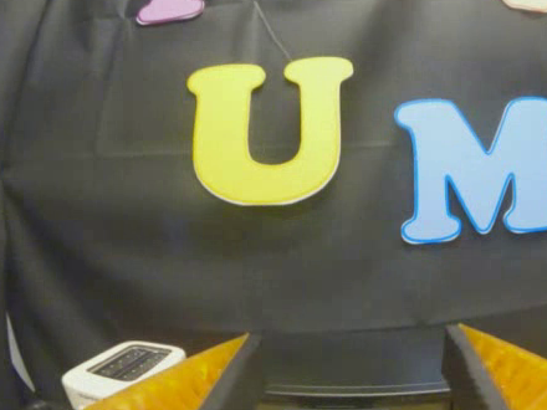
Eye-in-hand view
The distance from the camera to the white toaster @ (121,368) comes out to 55.3 cm.
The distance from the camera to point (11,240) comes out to 85.4 cm.
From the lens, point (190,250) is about 79.5 cm away.
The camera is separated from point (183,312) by 80.1 cm.
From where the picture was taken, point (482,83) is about 71.5 cm away.
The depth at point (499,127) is 69.8 cm.
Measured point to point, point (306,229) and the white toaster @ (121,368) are 44.5 cm apart.
